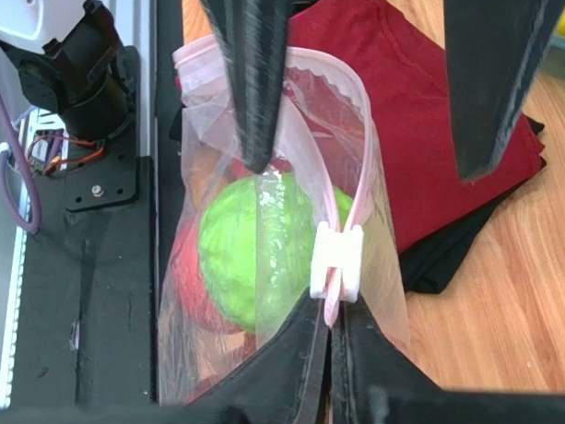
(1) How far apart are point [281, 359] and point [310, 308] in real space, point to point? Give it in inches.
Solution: 1.2 in
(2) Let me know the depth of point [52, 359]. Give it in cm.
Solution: 50.1 cm
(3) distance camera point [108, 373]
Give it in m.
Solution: 0.487 m
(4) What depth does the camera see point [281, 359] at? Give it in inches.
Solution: 3.9 in
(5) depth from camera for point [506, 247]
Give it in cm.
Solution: 47.6 cm
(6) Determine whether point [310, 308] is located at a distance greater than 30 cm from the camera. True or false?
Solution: false
